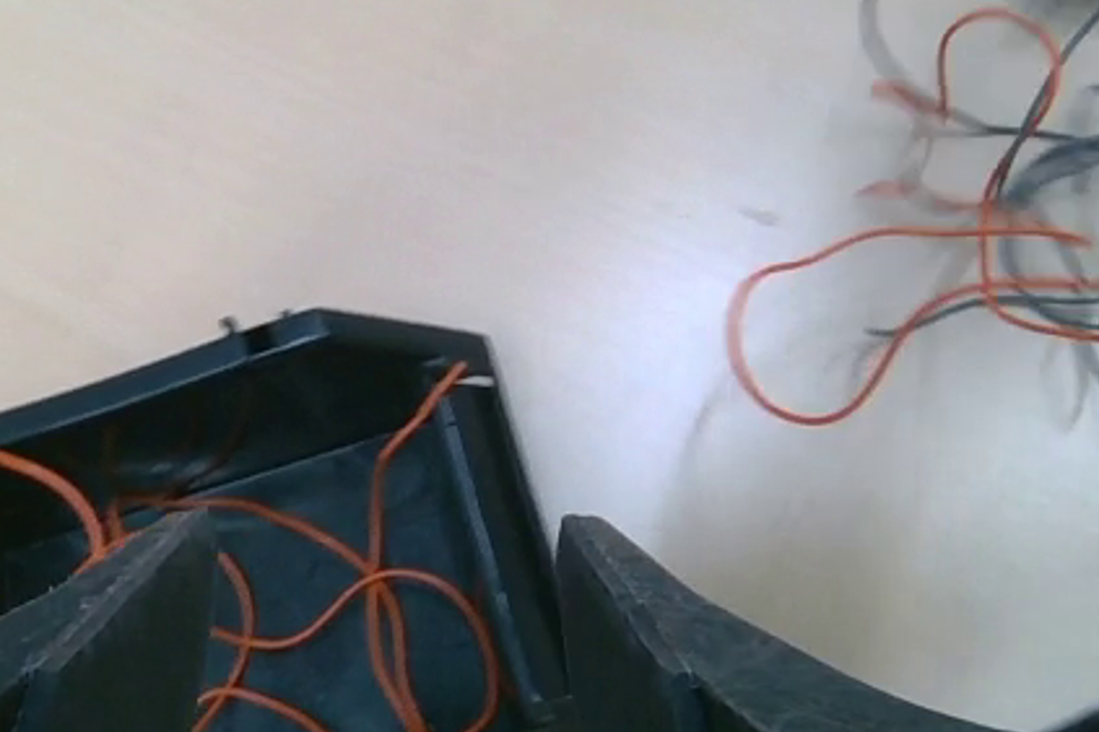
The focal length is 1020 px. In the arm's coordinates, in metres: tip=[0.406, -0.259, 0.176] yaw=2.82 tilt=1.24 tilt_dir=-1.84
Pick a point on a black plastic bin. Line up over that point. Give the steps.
Black plastic bin: pixel (279, 414)
Where the gripper would land: (486, 654)
Offset right in the picture ≈ -0.052 m
Offset up in the picture ≈ 0.063 m
Picture right, in the arm's axes = (cos(yaw), sin(yaw)) = (cos(2.82), sin(2.82)) = (-0.949, 0.316)
Picture up, in the arm's axes = (-sin(yaw), cos(yaw)) = (-0.316, -0.949)
Move = offset right × picture right + offset up × picture up = -0.052 × (-0.949, 0.316) + 0.063 × (-0.316, -0.949) = (0.029, -0.076) m
Target = tip + move = (0.406, -0.259) + (0.029, -0.076) = (0.435, -0.335) m
Distance to move = √(0.029² + (-0.076)²) = 0.081 m
Already lined up (within 0.02 m)? 0.081 ≥ 0.02, so no
